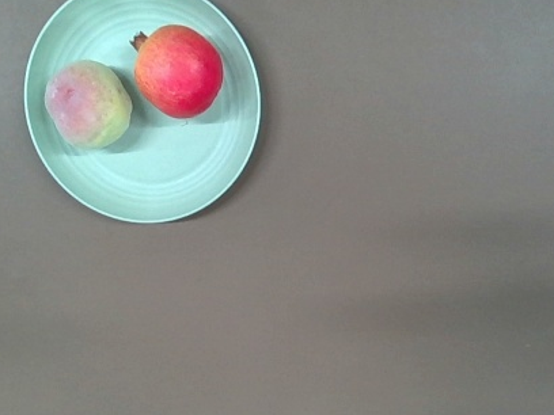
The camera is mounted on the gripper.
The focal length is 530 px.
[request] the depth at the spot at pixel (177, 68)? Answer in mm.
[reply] 445
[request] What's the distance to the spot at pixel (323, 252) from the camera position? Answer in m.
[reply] 0.55
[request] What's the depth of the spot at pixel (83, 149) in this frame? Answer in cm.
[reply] 52
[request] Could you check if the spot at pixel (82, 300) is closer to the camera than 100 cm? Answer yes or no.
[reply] Yes.
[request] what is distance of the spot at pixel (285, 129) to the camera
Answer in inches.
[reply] 21
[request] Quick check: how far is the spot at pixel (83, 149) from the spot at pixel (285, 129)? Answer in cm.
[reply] 20
